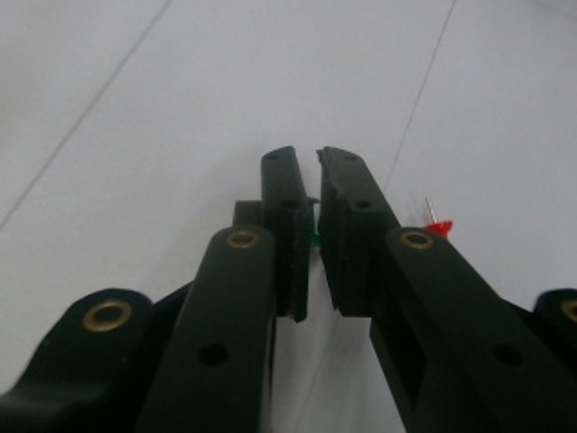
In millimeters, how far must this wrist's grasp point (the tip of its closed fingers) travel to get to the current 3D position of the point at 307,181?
7

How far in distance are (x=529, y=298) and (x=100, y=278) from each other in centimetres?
12.2

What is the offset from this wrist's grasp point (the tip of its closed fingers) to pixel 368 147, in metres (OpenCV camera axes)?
(0.023, -0.018, 0.018)

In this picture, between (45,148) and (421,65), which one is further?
(421,65)

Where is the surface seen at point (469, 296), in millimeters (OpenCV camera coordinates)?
(29, 13, 63)

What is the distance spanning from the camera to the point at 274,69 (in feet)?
0.433

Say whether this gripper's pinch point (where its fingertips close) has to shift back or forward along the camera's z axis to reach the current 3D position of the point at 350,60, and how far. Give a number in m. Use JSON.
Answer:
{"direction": "forward", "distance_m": 0.030}

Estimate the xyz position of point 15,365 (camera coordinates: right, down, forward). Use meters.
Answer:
(-0.066, 0.036, 0.093)

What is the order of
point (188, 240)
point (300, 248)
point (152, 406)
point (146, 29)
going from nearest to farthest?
1. point (152, 406)
2. point (300, 248)
3. point (188, 240)
4. point (146, 29)

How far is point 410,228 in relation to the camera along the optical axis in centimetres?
8.3

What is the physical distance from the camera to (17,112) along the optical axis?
11.5cm

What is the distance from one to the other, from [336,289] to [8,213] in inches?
3.56

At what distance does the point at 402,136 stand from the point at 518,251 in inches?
1.98

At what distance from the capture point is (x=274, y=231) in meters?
0.087

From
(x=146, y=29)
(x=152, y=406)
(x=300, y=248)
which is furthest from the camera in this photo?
(x=146, y=29)

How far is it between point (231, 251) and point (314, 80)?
3.15 inches

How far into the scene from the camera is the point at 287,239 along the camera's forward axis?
8.7cm

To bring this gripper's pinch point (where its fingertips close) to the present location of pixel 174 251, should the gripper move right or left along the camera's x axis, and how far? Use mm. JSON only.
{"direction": "left", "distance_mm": 34}

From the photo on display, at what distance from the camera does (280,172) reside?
10.0cm

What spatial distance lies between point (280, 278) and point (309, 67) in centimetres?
8.0

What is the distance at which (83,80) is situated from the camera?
4.78 inches

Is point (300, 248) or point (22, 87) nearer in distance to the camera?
point (300, 248)

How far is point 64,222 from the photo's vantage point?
0.106 meters

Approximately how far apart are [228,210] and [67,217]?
1.73 inches

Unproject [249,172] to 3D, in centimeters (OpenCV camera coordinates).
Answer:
(-1.2, -1.3, 11.8)

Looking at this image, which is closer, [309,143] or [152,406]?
[152,406]

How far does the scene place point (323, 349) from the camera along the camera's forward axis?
10.3cm
